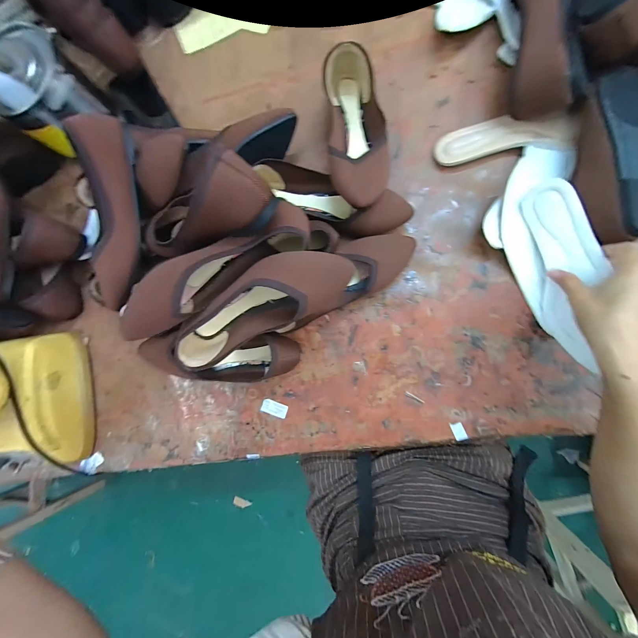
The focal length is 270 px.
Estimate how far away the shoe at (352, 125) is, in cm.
38.6
